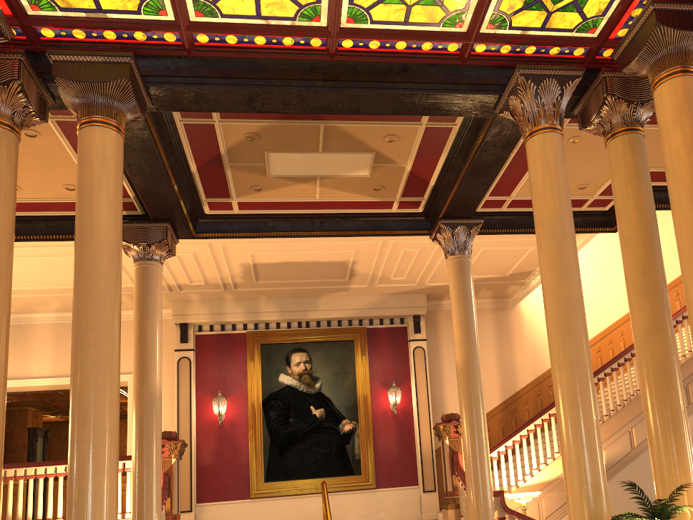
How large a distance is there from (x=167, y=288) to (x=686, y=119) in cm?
952

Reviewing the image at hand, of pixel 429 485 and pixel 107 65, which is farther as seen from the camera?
pixel 429 485

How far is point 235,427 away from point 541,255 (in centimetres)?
870

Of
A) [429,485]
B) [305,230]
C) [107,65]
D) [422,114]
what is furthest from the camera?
[429,485]

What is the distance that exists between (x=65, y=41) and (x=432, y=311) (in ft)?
31.6

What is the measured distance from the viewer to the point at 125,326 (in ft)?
43.9

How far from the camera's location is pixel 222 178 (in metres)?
8.26

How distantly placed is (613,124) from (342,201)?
393cm

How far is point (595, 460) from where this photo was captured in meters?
4.83

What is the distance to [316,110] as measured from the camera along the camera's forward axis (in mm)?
6471

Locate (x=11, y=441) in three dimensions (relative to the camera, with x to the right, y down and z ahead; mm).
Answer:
(-7683, 4194, 14501)

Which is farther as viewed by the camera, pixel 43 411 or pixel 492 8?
pixel 43 411

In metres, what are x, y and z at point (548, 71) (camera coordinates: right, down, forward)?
(1.83, -1.70, 5.96)

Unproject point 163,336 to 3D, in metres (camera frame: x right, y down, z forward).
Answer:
(-3.82, 1.64, 13.35)

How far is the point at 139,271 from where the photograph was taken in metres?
8.46

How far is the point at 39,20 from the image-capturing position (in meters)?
5.66

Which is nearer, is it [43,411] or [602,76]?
[602,76]

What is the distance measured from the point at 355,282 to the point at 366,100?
6524mm

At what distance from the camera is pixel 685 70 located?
5.23 meters

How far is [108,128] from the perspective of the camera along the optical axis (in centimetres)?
558

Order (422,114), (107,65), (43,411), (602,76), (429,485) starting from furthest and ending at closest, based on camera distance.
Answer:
1. (43,411)
2. (429,485)
3. (422,114)
4. (602,76)
5. (107,65)

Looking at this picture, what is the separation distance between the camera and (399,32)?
5.92 m

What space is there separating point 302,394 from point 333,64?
319 inches
